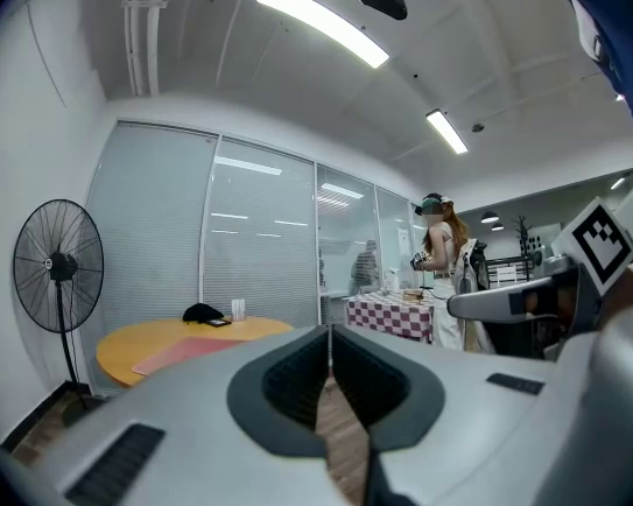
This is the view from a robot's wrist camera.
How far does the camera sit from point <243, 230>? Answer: I'd say 1.43 m.
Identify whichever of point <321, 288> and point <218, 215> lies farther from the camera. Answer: Probably point <321, 288>.
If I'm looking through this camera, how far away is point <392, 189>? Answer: Roughly 2.66 m from the viewpoint.
